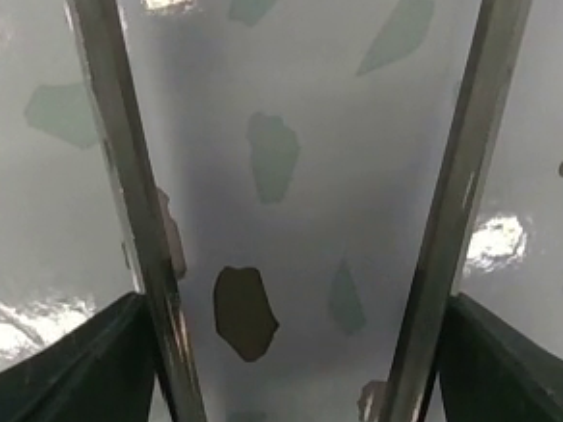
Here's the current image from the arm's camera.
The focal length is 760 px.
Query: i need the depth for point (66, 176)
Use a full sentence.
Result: Relative to the camera, point (66, 176) sits at a depth of 5.7 inches.
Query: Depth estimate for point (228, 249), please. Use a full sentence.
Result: Looking through the camera, point (228, 249) is about 5.9 inches away.
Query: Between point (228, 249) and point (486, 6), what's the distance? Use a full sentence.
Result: From point (228, 249) to point (486, 6) it is 2.6 inches.
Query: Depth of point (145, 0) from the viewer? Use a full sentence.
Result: From the lens, point (145, 0) is about 5.4 inches away.
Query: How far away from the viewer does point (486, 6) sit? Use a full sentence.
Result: The camera depth at point (486, 6) is 5.4 inches.
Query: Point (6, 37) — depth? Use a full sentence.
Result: The distance between the lens and point (6, 37) is 5.5 inches.
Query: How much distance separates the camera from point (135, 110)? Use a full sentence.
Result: The z-distance from the camera to point (135, 110) is 5.6 inches.
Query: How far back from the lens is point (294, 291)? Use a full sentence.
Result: The distance from the camera to point (294, 291) is 6.0 inches.
